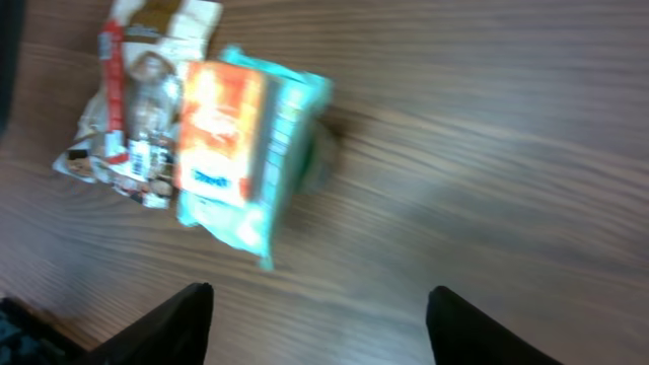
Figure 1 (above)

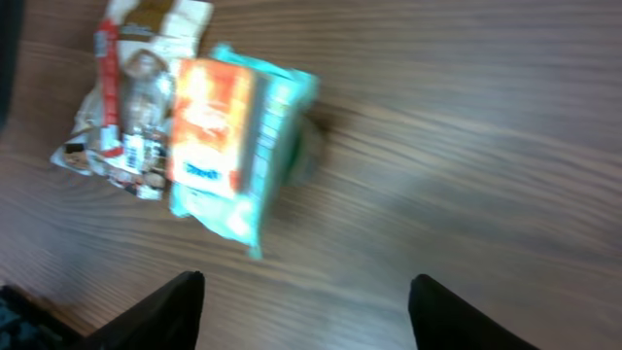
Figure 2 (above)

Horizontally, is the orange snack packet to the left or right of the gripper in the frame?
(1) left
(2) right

1

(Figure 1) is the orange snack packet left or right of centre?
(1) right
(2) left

2

